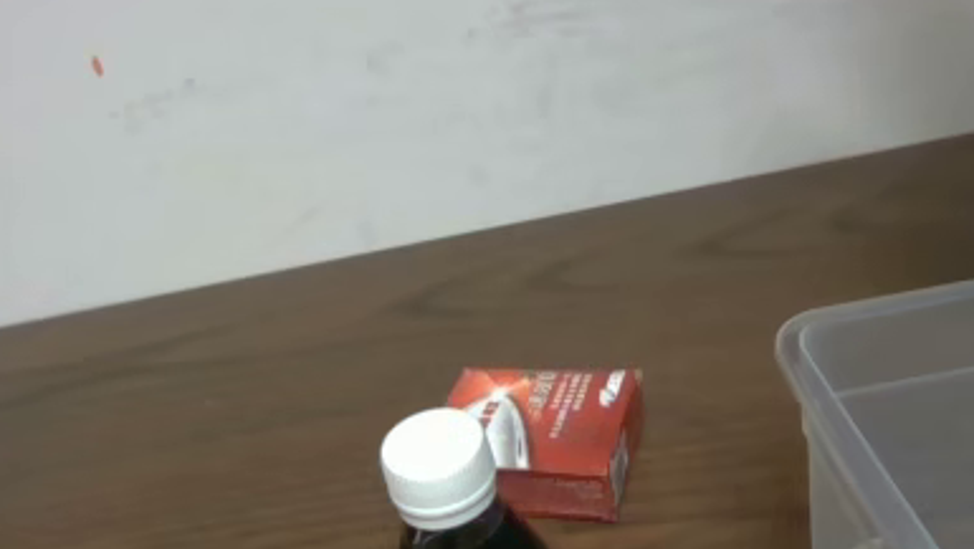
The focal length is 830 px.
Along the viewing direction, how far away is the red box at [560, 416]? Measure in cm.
That's 35.1 cm.
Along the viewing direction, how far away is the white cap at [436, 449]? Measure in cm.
That's 22.1 cm.
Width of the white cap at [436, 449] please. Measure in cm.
Maybe 2.9 cm.
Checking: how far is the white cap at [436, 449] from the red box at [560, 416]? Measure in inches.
Around 5.3 in.
